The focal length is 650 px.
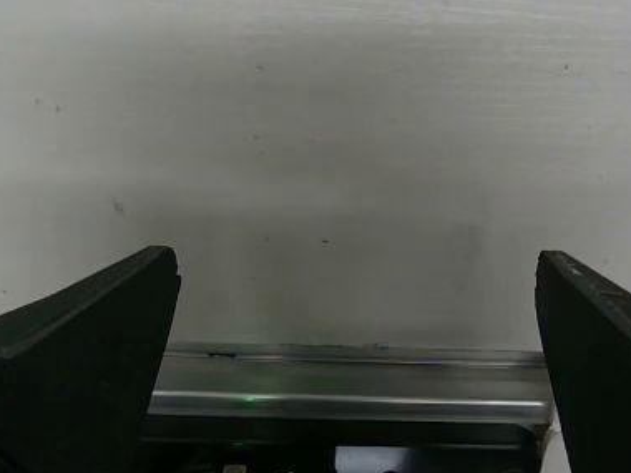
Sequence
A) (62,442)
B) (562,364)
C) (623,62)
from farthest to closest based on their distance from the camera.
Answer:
(623,62) → (562,364) → (62,442)

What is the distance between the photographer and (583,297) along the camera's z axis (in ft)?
0.363

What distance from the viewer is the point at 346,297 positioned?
194mm

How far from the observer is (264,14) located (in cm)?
15.2

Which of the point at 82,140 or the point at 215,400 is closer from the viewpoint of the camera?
the point at 82,140

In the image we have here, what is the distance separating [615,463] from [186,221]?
0.409ft

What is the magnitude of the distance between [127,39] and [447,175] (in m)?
0.087

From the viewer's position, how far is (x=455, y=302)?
0.630 ft

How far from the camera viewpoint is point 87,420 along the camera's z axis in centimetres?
11.0

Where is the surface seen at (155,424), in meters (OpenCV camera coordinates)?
(-0.052, 0.061, 0.222)

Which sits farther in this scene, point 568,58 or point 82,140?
point 82,140

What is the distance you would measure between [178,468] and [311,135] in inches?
4.69

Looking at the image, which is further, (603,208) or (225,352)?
(225,352)

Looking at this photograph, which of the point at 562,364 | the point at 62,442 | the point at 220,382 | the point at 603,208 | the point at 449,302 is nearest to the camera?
the point at 62,442

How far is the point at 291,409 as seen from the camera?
8.59 inches

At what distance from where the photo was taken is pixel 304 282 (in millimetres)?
192

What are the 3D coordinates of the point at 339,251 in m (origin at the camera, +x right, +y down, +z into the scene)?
(0.007, 0.004, 0.185)

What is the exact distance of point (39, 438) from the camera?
0.095 meters

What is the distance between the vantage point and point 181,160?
175mm

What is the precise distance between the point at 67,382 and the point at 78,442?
0.011 m

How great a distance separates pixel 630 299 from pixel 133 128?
125mm

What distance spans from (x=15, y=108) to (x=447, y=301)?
0.420 feet

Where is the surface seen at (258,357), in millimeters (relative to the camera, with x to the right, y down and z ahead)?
(-18, 38, 212)
